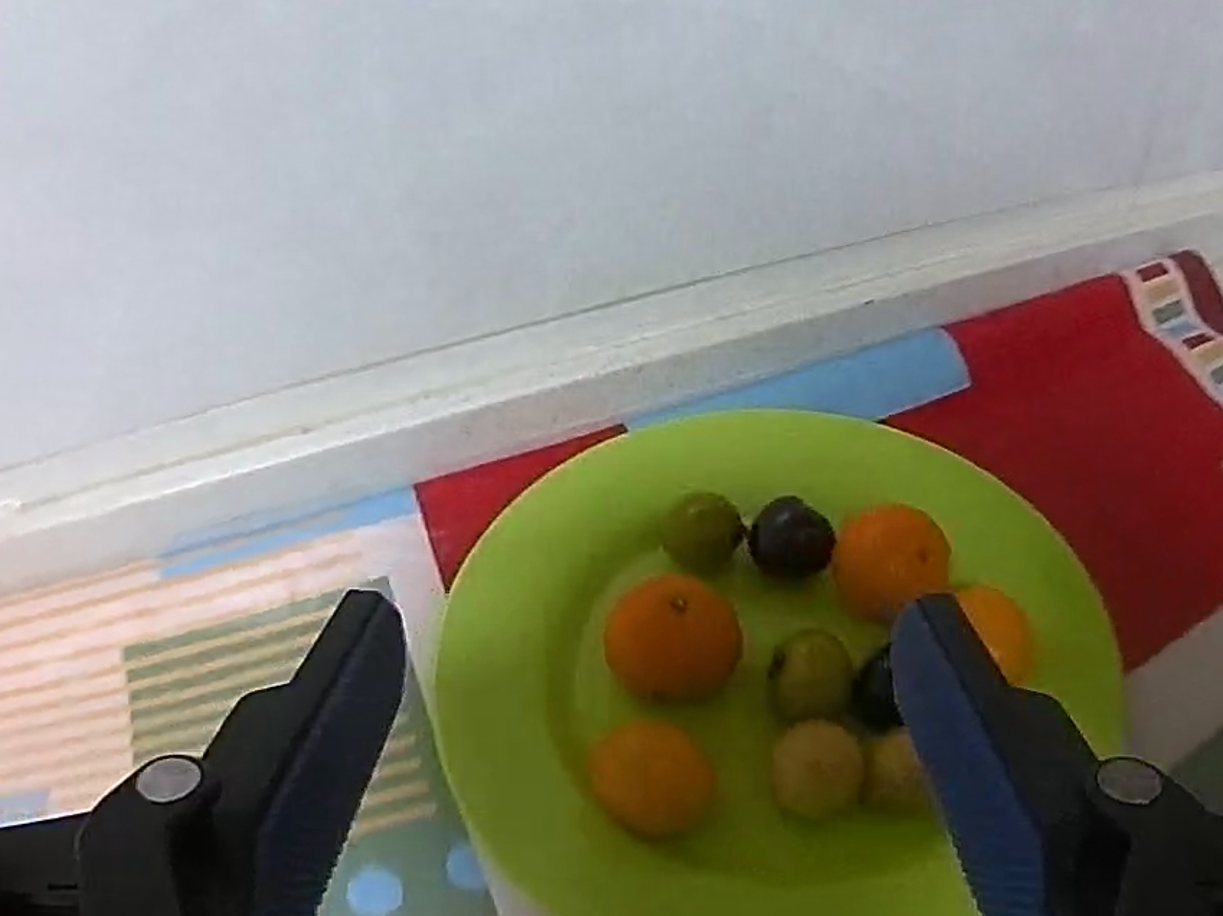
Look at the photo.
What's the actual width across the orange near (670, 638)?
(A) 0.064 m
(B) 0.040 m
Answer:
(B)
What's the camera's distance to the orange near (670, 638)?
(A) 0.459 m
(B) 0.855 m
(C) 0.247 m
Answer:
(C)
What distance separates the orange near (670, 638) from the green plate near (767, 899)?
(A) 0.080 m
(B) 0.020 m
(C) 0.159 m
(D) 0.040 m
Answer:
(A)
